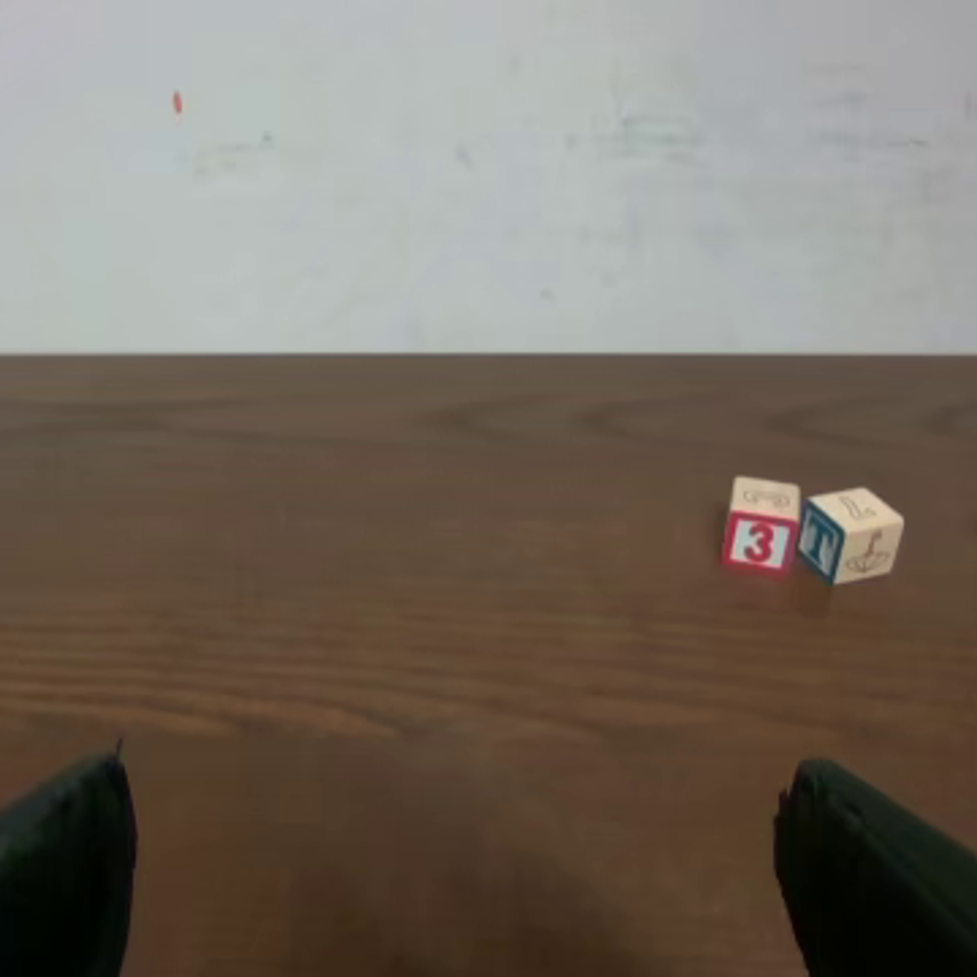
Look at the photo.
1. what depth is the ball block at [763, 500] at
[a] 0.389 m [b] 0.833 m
a
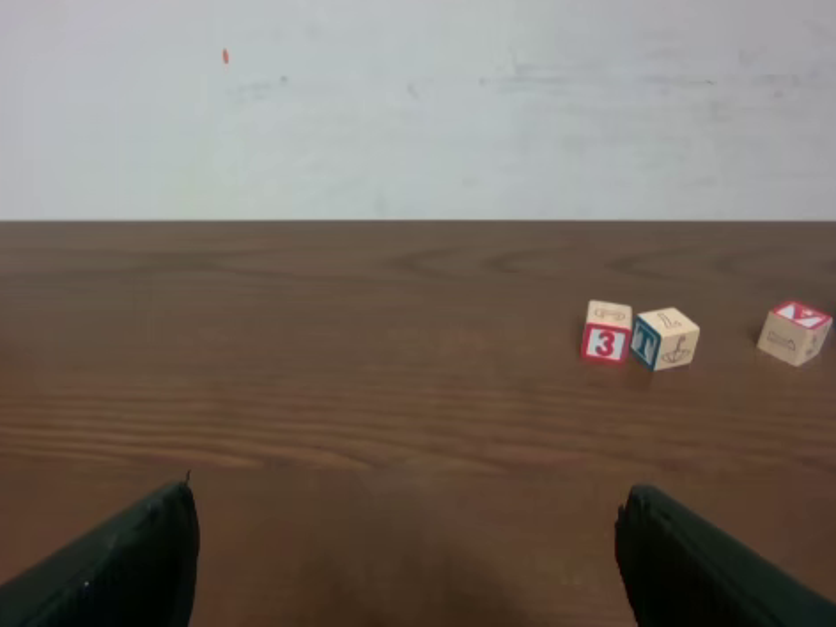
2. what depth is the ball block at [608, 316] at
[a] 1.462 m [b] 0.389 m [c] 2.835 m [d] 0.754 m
b
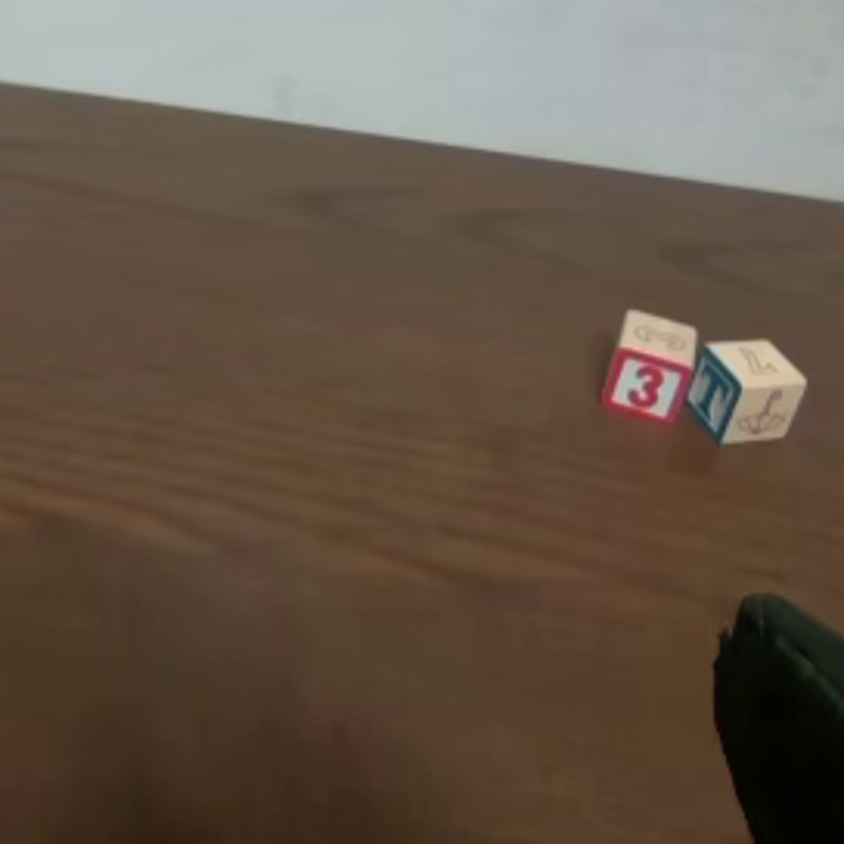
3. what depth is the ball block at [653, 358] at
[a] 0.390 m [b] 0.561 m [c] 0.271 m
a
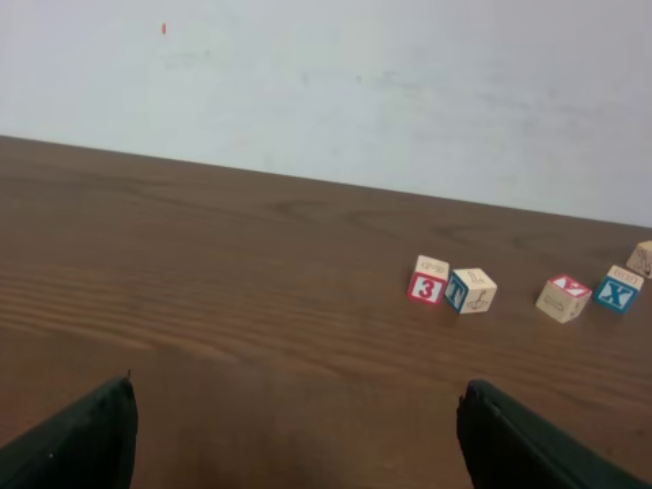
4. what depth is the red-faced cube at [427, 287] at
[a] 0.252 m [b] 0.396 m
b
